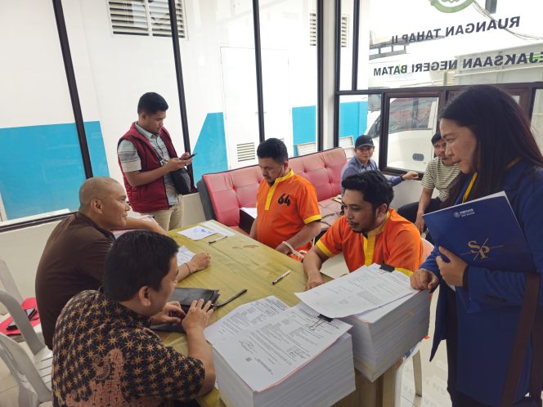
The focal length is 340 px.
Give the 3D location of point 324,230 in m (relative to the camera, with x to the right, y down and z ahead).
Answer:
(0.46, 0.23, 3.03)

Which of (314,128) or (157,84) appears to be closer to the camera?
(157,84)

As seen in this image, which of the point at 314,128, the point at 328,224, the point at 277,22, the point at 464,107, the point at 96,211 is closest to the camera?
the point at 464,107

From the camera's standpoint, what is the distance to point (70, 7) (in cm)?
278

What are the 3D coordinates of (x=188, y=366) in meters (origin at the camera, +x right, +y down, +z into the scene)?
(-0.21, 0.42, 0.89)

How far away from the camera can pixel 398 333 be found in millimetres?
935

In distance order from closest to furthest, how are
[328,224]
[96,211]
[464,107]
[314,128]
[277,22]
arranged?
[464,107] < [96,211] < [328,224] < [277,22] < [314,128]

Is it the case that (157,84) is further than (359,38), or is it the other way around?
(359,38)

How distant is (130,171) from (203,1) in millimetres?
2104

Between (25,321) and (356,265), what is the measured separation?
1.48 metres

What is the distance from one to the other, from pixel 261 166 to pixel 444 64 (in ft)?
8.75

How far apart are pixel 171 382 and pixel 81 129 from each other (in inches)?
109

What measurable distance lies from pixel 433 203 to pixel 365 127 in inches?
61.2

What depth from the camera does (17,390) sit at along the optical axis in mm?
1916

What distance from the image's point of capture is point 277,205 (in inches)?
83.7

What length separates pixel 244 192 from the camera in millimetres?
3334

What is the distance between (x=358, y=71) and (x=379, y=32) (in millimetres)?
501

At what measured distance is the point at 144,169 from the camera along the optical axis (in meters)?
2.43

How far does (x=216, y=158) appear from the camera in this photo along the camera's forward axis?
3834 mm

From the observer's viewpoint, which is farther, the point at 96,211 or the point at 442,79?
the point at 442,79

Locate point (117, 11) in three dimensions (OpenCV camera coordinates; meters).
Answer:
(-1.33, -1.66, 2.98)

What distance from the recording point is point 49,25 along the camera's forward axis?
2.73 metres

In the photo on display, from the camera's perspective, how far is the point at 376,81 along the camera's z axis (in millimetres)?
4238
